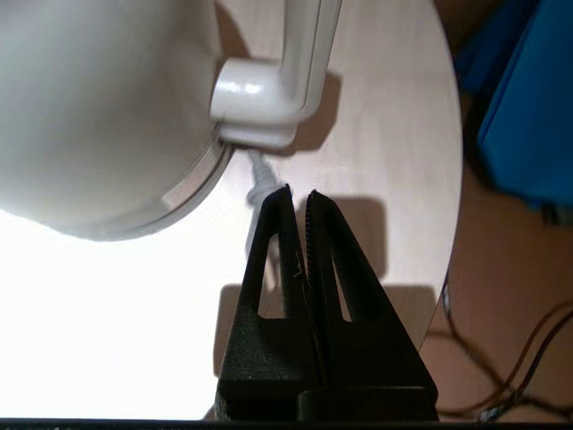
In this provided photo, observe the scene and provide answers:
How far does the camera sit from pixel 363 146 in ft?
0.753

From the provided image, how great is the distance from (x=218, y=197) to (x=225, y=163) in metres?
0.021

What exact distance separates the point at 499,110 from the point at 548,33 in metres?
0.090

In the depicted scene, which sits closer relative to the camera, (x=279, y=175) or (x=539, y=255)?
(x=279, y=175)

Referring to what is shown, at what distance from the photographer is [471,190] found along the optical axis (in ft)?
1.776

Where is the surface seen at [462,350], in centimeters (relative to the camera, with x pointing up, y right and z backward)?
(-17.1, 22.3, -49.5)

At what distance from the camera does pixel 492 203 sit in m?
0.536

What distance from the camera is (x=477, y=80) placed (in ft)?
1.846

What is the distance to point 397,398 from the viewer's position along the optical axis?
2.45 inches

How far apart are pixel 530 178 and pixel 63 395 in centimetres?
53.4

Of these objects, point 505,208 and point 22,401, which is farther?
point 505,208

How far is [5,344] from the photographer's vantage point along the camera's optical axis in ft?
0.659

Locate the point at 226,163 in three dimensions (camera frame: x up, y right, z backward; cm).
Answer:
(3.0, -3.6, -22.6)

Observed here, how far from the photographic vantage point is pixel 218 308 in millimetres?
208

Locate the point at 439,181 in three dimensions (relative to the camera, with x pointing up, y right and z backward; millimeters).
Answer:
(20, 88, -228)

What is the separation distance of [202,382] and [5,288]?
0.122 m

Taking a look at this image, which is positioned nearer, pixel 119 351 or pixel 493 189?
pixel 119 351

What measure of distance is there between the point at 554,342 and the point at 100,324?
1.790ft

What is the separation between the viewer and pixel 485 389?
0.487m

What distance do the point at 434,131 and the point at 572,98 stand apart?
340 mm

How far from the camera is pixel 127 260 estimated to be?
213 mm
